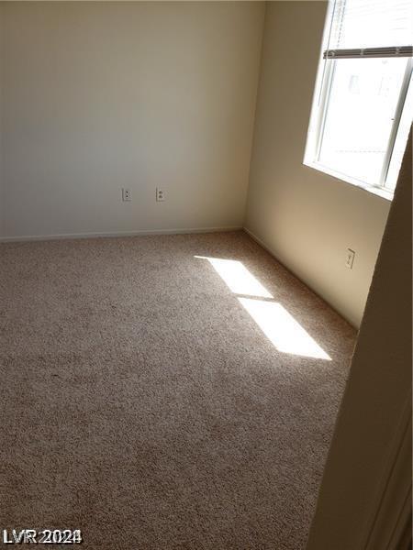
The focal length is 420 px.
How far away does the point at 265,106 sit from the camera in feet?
11.6

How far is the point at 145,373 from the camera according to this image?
2088mm

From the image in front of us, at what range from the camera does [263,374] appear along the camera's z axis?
2.13m

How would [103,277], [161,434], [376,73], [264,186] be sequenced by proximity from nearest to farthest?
1. [161,434]
2. [376,73]
3. [103,277]
4. [264,186]

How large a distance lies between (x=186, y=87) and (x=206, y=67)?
9.0 inches

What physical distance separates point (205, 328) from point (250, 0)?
104 inches

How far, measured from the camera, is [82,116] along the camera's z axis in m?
3.36

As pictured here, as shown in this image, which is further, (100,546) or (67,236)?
(67,236)

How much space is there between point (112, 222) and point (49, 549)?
9.27ft

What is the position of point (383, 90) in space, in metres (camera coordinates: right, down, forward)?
(0.99, -1.04, 2.36)

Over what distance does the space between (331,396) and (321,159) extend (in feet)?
5.63

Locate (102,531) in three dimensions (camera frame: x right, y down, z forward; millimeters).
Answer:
(-338, 833, 1365)

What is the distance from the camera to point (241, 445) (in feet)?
5.61

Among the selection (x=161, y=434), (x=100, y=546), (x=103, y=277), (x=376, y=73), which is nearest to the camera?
(x=100, y=546)

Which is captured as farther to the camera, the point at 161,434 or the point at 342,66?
the point at 342,66

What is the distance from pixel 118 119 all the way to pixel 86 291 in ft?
5.01

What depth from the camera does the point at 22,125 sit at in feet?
10.6

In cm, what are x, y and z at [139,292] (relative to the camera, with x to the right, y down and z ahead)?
(-45, 12, 286)

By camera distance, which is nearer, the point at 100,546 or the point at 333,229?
the point at 100,546

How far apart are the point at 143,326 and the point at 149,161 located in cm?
175

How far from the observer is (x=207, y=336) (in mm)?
2422

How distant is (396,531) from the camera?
2.07 feet

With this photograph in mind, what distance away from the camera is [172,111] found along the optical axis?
3.54m
